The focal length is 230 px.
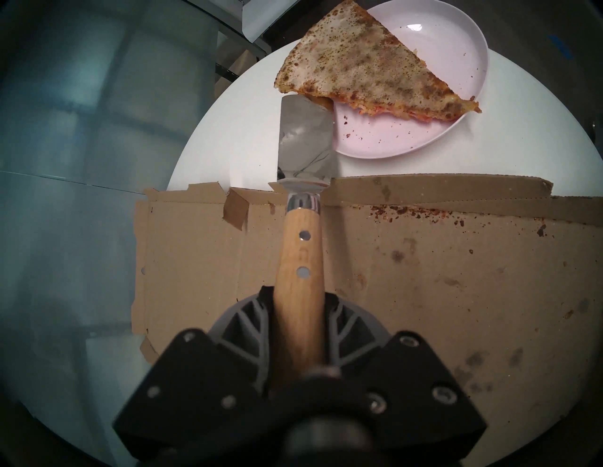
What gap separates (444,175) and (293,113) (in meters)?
0.156

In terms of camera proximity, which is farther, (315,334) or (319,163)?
(319,163)

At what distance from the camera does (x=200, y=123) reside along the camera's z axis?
1.590 ft

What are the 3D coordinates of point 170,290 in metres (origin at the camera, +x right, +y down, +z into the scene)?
(-0.293, 0.132, 0.494)

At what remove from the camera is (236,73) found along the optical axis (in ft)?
5.832

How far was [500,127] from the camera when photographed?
15.0cm

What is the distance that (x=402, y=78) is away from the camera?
0.181 meters

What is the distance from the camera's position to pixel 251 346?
8.7 centimetres

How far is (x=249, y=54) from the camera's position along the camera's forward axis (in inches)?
67.26

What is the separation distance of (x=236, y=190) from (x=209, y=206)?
0.124m

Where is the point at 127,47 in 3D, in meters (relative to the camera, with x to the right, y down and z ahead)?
(-0.756, -0.805, 0.773)

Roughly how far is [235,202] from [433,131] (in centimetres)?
24.8

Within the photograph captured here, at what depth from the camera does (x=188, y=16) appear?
1.090m

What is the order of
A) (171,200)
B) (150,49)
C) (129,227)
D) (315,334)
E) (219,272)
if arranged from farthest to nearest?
1. (150,49)
2. (129,227)
3. (171,200)
4. (219,272)
5. (315,334)

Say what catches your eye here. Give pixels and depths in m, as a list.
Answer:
- pizza slice [365,64]: 0.203 m
- round pink plate [384,136]: 0.207 m
- steel spatula [304,139]: 0.203 m

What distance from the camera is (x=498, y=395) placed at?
0.124 metres

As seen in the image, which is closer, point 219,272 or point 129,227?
point 219,272

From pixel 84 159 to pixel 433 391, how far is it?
3.184ft
